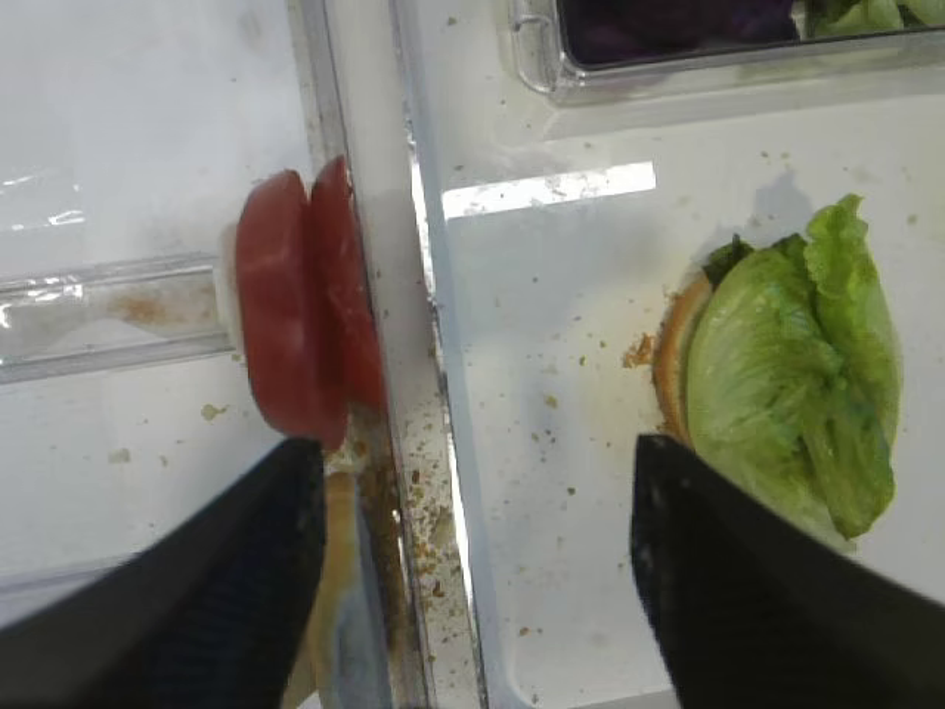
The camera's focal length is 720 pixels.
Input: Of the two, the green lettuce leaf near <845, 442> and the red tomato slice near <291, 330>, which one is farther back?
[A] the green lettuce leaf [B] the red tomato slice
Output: A
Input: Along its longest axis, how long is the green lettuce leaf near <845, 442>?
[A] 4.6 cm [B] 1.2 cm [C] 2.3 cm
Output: A
